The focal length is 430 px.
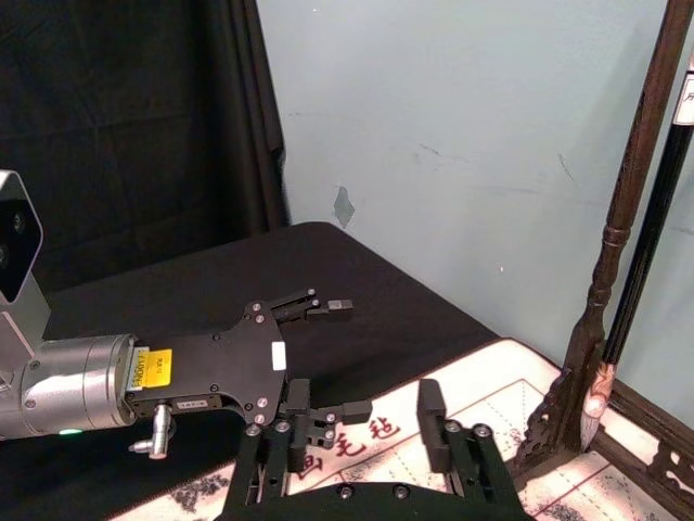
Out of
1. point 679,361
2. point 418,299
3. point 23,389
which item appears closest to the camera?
point 23,389

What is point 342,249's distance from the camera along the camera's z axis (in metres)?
0.68

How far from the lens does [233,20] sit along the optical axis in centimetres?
75.5

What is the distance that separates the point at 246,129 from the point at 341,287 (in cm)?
42.1

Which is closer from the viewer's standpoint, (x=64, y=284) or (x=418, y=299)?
(x=418, y=299)

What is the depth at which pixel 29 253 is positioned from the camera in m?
0.18

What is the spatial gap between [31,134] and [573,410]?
2.656ft

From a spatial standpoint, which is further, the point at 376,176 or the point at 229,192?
the point at 229,192

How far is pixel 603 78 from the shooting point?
321 mm

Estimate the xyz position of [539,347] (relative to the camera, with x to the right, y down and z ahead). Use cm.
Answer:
(20.3, 9.1, 44.2)

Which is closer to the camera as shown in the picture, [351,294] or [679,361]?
[679,361]

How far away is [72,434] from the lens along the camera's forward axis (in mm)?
392

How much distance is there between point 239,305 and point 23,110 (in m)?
0.47

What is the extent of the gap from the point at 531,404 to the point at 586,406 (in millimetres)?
127

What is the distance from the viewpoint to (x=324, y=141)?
718mm

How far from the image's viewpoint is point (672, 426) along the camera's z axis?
9.30 inches

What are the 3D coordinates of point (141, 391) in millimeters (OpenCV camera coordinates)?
(-122, 79, 256)

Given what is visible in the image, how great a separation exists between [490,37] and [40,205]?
2.371 ft

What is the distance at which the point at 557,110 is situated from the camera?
1.173ft

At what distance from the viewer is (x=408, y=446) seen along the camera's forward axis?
0.36 meters

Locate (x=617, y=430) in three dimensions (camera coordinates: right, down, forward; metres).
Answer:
(0.230, 0.143, 0.356)

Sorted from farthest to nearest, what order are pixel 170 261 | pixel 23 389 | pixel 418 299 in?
pixel 170 261 > pixel 418 299 > pixel 23 389
